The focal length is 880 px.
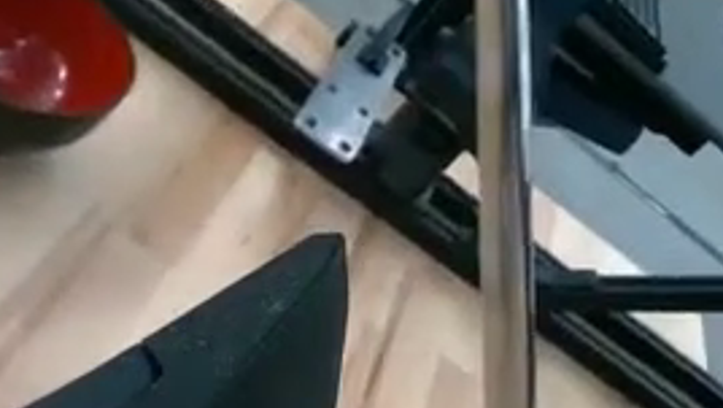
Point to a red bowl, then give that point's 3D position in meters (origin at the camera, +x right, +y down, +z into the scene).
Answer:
[14, 49], at (-0.189, -0.086, 0.504)

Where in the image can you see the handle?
(500,133)

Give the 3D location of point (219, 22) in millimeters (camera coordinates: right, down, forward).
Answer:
(-103, -135, 655)

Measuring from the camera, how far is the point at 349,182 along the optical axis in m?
0.642

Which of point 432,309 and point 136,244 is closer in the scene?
point 136,244

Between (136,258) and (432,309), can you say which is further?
(432,309)

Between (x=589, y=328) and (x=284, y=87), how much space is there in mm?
302

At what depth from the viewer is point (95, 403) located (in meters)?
0.070

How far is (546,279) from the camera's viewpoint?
658mm

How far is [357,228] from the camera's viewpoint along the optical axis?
0.631m

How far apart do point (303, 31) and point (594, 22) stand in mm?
445

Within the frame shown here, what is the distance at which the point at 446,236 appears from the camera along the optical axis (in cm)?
65.3

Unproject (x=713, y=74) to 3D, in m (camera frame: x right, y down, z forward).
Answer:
(0.506, -0.184, 1.192)

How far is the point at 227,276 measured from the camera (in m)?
0.535

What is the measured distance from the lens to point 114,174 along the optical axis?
534mm

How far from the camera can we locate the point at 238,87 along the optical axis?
2.060ft

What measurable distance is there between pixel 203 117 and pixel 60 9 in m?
0.130

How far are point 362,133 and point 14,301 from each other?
28.7 cm
